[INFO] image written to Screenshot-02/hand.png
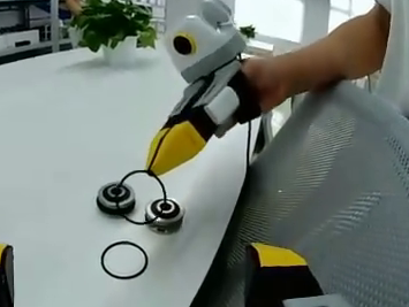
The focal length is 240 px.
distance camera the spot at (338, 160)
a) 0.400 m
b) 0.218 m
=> b
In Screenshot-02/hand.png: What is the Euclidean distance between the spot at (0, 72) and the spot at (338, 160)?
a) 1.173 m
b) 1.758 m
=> a
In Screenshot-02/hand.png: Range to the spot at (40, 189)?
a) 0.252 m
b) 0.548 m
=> a
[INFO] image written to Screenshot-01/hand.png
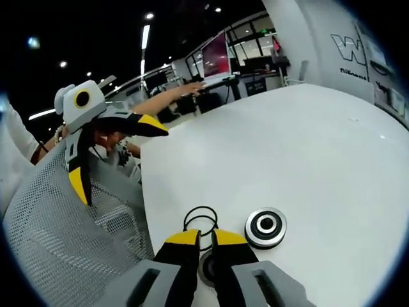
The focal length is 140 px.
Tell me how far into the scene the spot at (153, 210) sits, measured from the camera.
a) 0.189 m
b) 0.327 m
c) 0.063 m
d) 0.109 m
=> a
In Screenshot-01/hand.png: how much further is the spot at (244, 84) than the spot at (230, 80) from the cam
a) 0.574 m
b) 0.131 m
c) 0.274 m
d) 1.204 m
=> d
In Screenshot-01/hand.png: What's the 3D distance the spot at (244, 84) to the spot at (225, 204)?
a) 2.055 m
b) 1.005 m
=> a
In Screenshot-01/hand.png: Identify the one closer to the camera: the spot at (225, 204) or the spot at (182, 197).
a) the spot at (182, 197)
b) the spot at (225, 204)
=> b
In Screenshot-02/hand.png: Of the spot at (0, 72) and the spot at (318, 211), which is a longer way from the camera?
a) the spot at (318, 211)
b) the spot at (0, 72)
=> b
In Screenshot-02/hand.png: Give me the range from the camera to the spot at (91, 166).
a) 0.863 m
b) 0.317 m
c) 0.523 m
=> b
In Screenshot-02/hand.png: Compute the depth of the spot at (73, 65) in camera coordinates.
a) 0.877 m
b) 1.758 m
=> a
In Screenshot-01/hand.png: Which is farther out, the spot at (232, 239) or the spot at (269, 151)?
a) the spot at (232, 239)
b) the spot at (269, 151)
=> b
